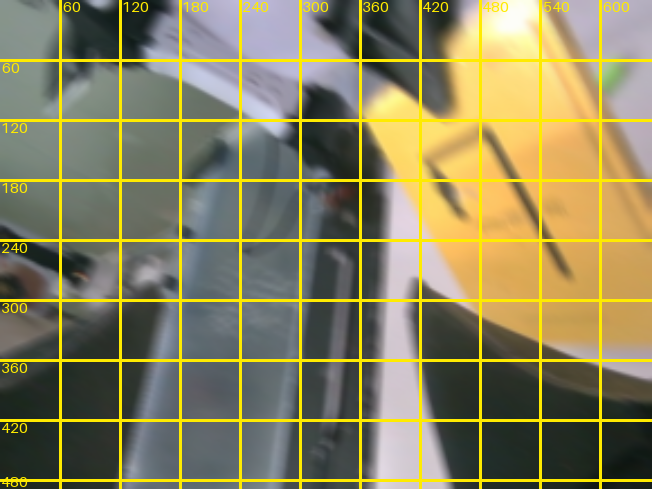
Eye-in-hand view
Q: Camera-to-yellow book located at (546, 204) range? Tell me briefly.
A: Its depth is about 26.9 cm.
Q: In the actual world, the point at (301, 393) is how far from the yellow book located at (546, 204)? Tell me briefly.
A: It comes to 37.5 cm.
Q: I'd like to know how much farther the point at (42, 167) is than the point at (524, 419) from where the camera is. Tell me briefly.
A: Just about 174.6 cm.
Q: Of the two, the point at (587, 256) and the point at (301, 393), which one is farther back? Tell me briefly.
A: the point at (301, 393)
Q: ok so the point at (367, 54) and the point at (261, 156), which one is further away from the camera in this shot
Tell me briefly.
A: My answer is the point at (261, 156).
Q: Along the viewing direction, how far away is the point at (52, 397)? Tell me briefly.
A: Maybe 7.6 cm.
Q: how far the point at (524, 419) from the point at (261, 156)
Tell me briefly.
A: About 85.2 cm apart.
